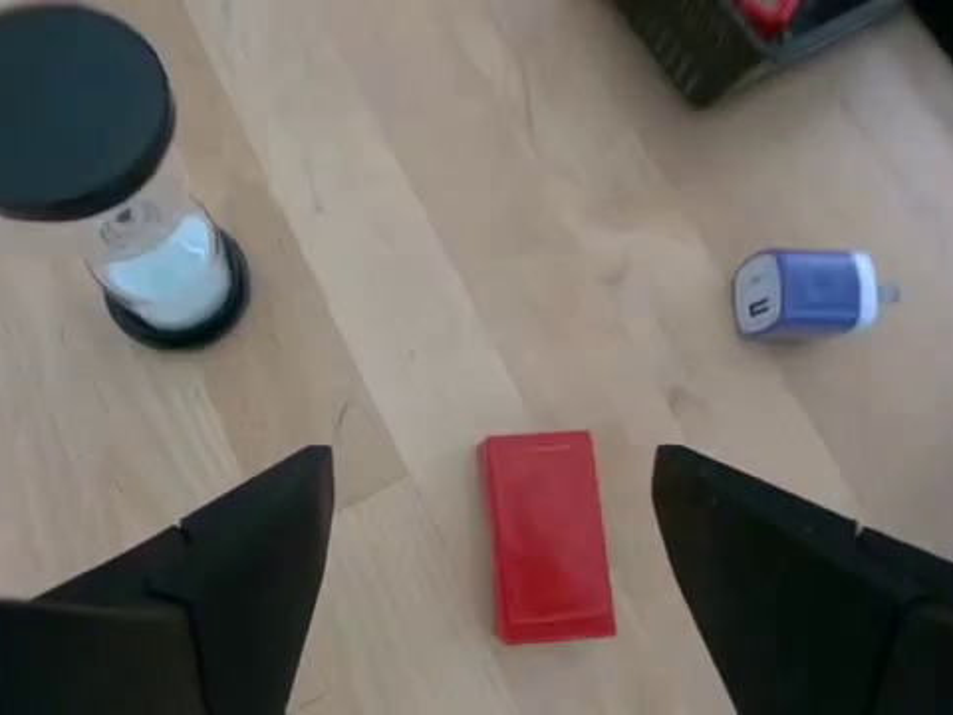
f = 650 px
If this photo were mirrored horizontally, which would appear on the right, the black cap located at (x=44, y=116) or the small red block located at (x=552, y=598)?

The black cap.

Which side of the small red block located at (x=552, y=598) would I tap, right or left as seen in the image, to move it farther from the black cap located at (x=44, y=116)?

Left.

Using a camera frame where z increases straight out from the lens, is the z value of the black cap located at (x=44, y=116) smaller than that of the small red block located at (x=552, y=598)?

Yes.

If the two were slid sideways, each keeping its distance from the camera, until they overlapped in the picture, which of the small red block located at (x=552, y=598) or the black cap located at (x=44, y=116) would be partly hidden?

The small red block.

